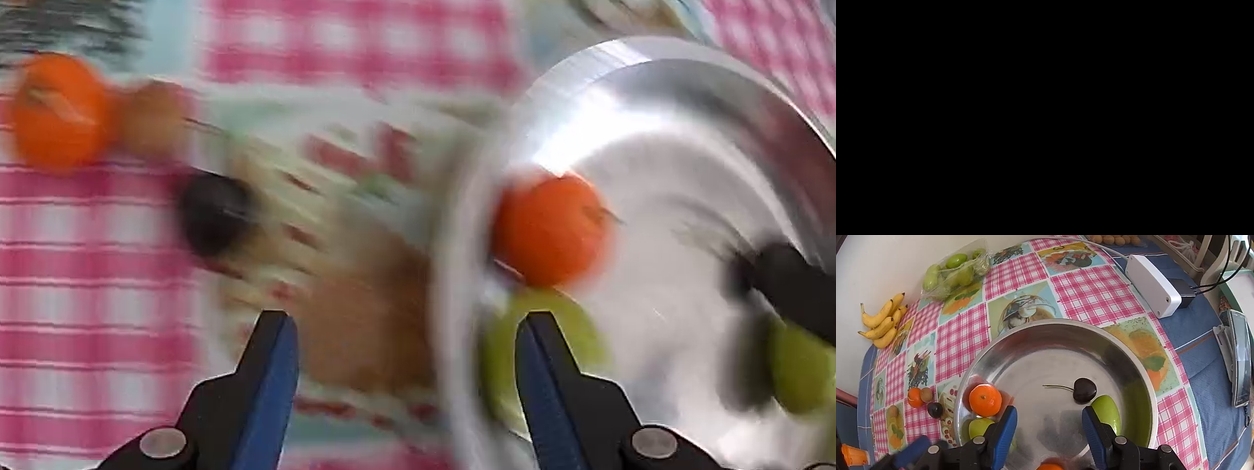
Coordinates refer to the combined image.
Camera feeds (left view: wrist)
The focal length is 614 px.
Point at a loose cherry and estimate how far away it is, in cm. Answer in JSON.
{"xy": [215, 213], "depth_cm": 17.3}
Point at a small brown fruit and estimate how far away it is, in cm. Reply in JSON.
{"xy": [155, 117], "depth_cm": 17.5}
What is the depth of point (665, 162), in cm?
24.6
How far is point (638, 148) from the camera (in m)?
0.24
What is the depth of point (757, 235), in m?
0.25
